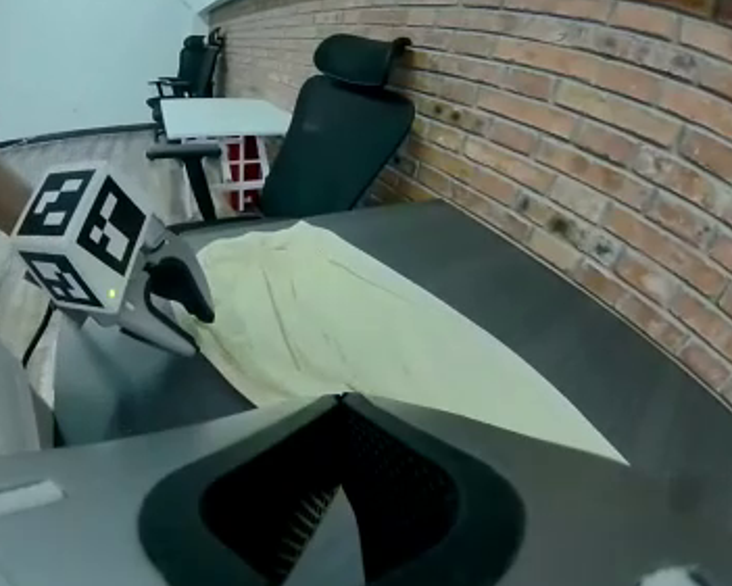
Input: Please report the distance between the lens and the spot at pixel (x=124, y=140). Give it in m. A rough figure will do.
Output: 2.60 meters
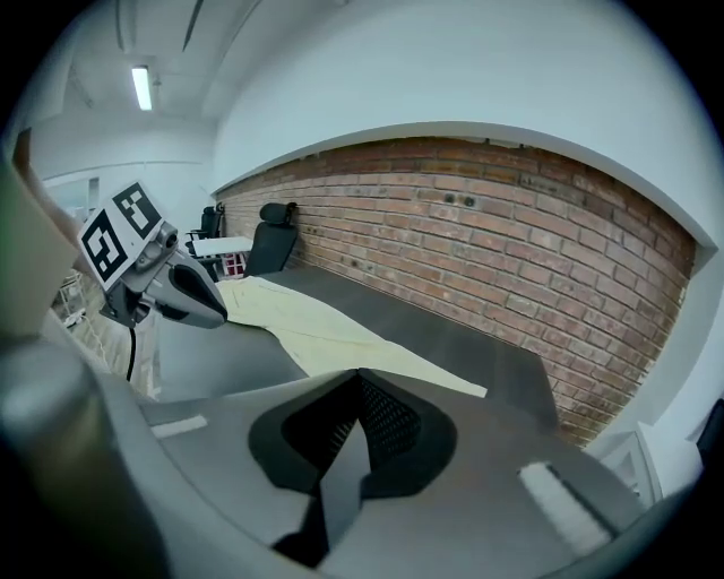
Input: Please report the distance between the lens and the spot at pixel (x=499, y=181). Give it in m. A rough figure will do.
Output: 0.43 meters
